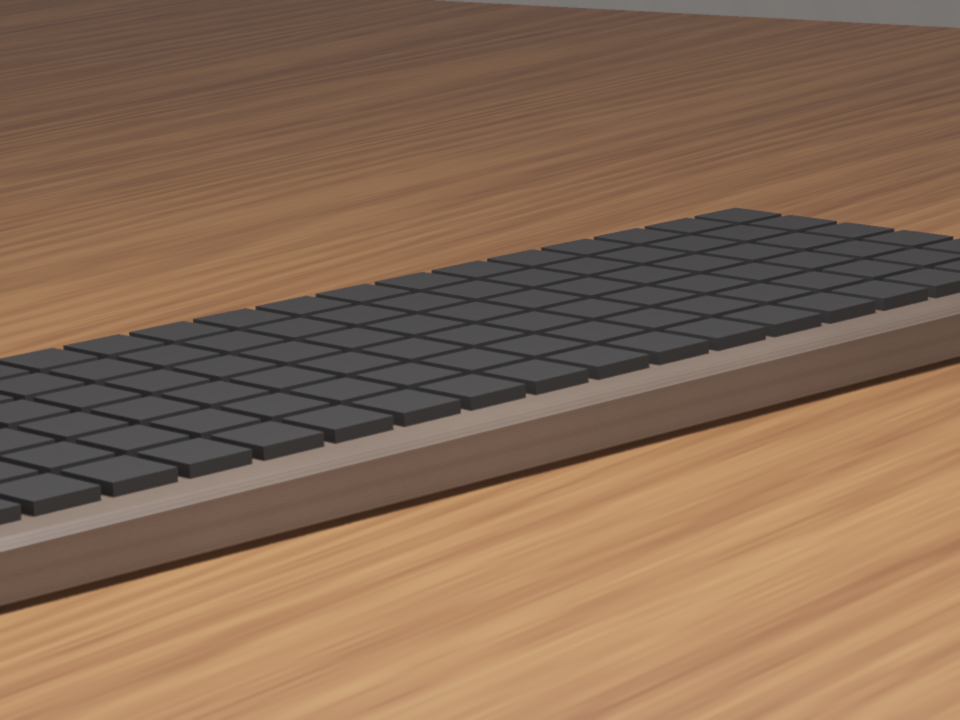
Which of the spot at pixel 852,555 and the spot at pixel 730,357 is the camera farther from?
spot at pixel 730,357
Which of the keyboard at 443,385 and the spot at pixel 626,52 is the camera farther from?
spot at pixel 626,52
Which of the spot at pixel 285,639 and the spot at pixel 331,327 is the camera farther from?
spot at pixel 331,327
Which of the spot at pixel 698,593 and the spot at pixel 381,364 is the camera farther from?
spot at pixel 381,364
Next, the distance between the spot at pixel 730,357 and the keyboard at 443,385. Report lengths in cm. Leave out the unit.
7.1
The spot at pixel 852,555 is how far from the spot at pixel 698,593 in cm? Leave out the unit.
3.9
